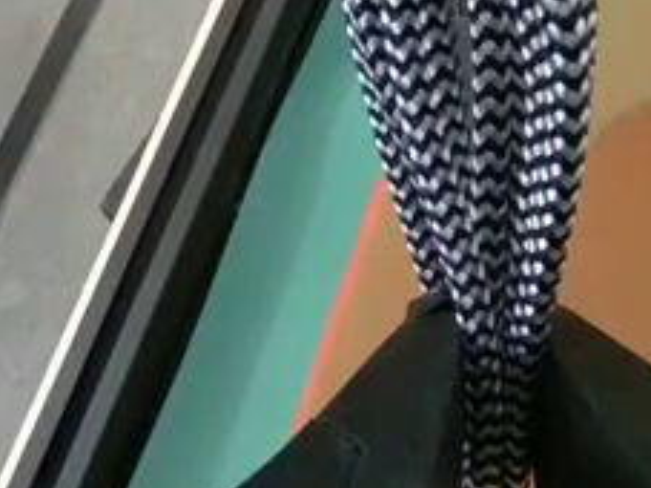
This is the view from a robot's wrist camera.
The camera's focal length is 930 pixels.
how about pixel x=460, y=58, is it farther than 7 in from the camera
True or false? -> false
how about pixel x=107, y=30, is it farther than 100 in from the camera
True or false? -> false
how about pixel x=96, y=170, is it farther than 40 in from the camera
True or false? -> true
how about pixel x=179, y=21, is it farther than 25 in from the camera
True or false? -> true
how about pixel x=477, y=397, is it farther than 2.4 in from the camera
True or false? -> true
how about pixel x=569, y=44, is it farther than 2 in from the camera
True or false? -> true
